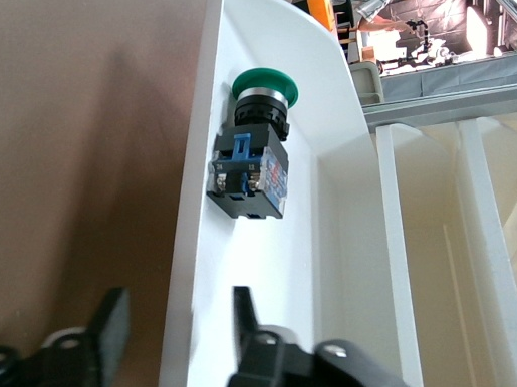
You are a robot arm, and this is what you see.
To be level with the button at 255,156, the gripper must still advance 2.8 cm.
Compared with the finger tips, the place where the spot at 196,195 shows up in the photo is higher.
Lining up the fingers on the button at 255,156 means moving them 3.4 cm to the right and 6.2 cm up.
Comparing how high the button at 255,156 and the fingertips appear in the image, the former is higher.
